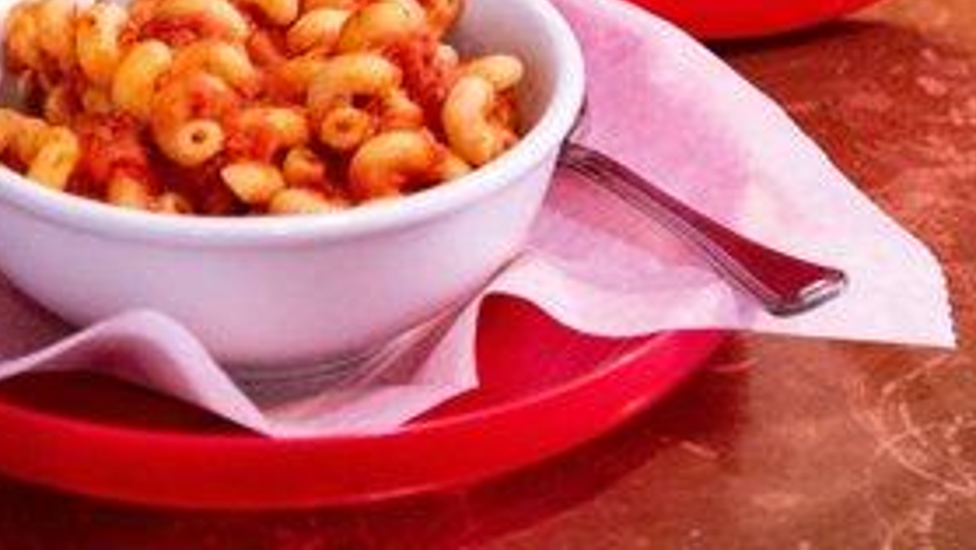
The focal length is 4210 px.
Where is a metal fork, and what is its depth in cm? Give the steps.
Position in the image: (711, 236)
Endpoints: (561, 152), (823, 303)
Span in pixels = √((823 − 561)² + (303 − 152)²) = 302 px
True span ≈ 7.5 cm
Distance from the camera = focal length × true span / span in pixels = 4210 × 7.5 / 302 = 104.6 cm
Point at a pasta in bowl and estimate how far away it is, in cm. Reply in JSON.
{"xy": [253, 124], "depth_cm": 101.6}
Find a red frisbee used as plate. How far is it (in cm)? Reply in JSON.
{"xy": [288, 474], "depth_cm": 98.5}
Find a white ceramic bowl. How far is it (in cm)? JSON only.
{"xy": [253, 253], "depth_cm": 97.5}
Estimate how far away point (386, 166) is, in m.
1.007
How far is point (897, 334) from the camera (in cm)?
102.6
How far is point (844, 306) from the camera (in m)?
1.033
